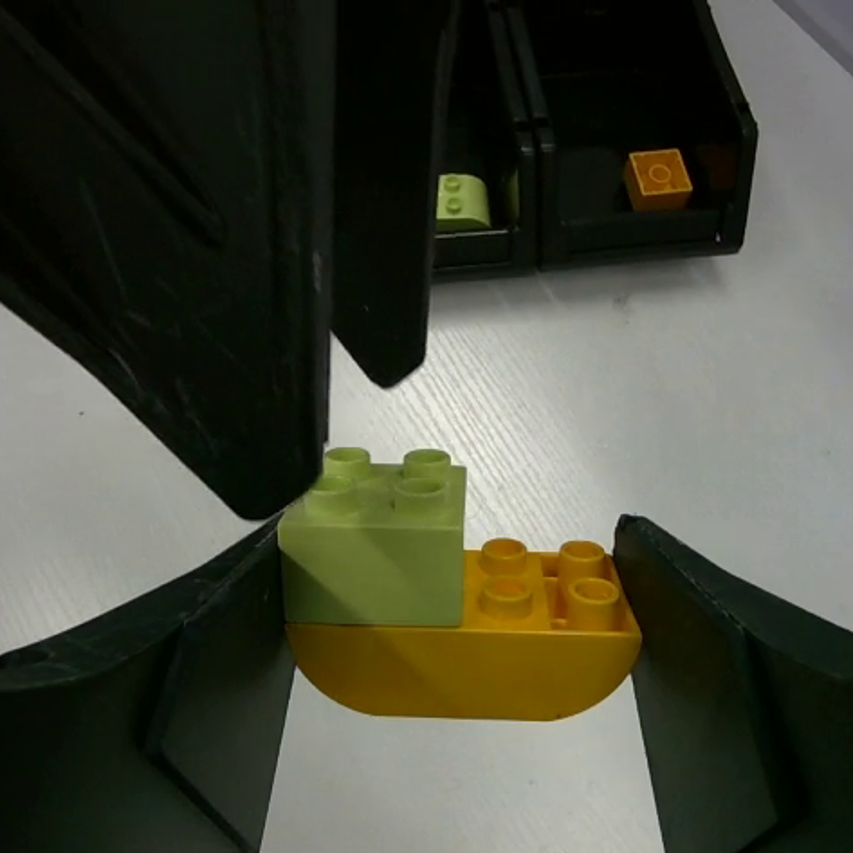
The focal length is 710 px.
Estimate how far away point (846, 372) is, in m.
0.412
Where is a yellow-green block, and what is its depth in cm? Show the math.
Pixel: (372, 540)
Edges: (278, 534), (462, 538)
Size in pixels = √((462 − 278)² + (538 − 534)²) = 184 px
Real size ≈ 3.1 cm
Depth = focal length × real size / size in pixels = 710 × 3.1 / 184 = 12.0 cm
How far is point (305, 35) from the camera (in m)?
0.069
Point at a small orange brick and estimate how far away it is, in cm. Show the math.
Pixel: (657, 179)
Edges: (626, 183), (689, 177)
Size in pixels = √((689 − 626)² + (183 − 177)²) = 63 px
Real size ≈ 3.7 cm
Depth = focal length × real size / size in pixels = 710 × 3.7 / 63 = 41.7 cm
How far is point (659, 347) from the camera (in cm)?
41.3
